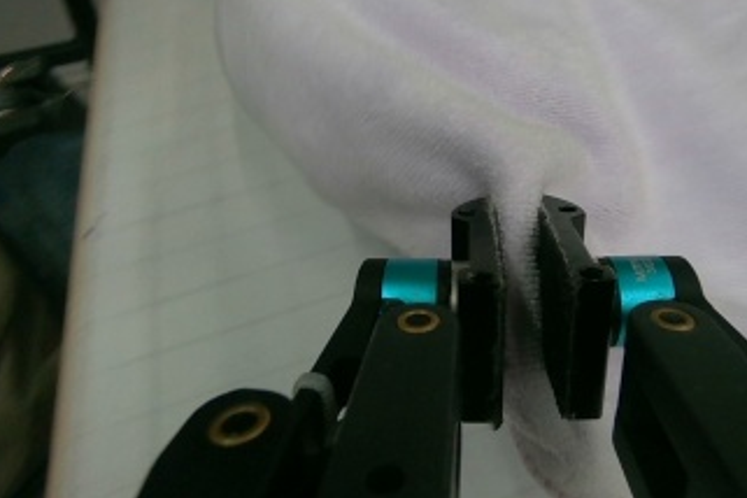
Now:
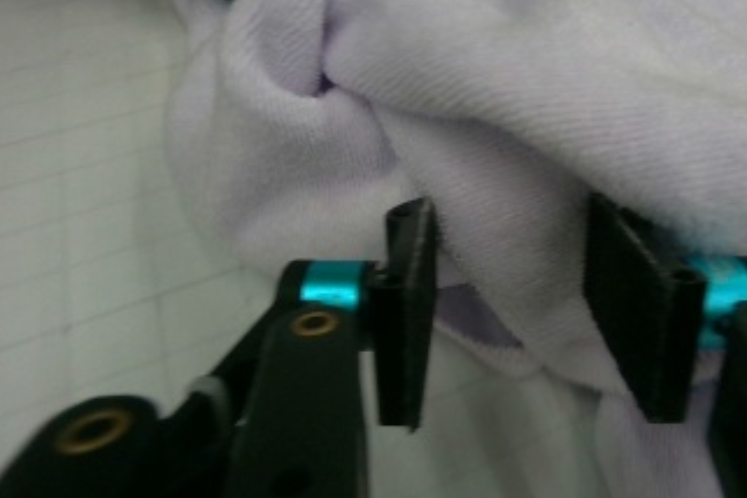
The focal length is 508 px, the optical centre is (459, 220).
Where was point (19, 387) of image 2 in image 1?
[237, 224]
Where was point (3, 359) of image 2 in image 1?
[224, 208]
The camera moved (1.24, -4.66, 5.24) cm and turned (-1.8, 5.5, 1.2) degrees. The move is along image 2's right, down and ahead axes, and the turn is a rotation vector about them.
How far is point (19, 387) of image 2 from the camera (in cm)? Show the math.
Match in image 1: (237, 224)
Lens distortion: small
Corrected for the turn = (237, 224) rotated by (1.8, -5.5, -1.2) degrees = (176, 213)
Disparity in y = 213 - 387 = -174 px
Pixels from centre = 213 - 220 = -7 px
Depth = (focal length · move down - pixels from centre · move ahead) / disparity = (508 · (-4.66) - (-7) · 5.24) / (-174) = (-2367.28 - (-36.68)) / (-174) = -2330.6 / (-174) = 13.4 cm
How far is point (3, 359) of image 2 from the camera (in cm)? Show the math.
Match in image 1: (224, 208)
Lens distortion: small
Corrected for the turn = (224, 208) rotated by (1.8, -5.5, -1.2) degrees = (161, 197)
Disparity in y = 197 - 359 = -162 px
Pixels from centre = 197 - 220 = -23 px
Depth = (focal length · move down - pixels from centre · move ahead) / disparity = (508 · (-4.66) - (-23) · 5.24) / (-162) = (-2367.28 - (-120.52)) / (-162) = -2246.76 / (-162) = 13.9 cm
